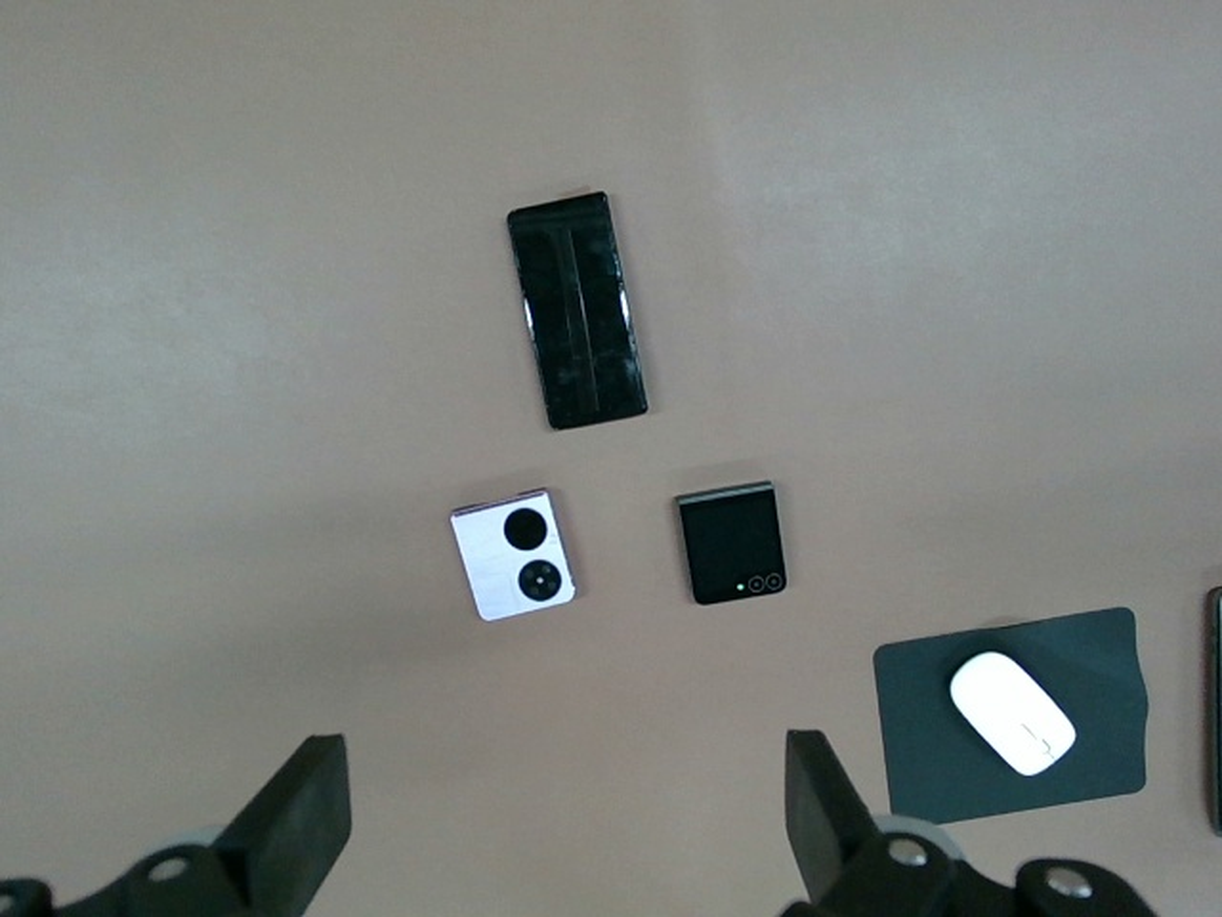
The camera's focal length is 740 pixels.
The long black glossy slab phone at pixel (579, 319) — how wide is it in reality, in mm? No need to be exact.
72 millimetres.
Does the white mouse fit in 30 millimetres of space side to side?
No.
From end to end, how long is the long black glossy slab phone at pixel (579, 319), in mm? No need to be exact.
157 millimetres.
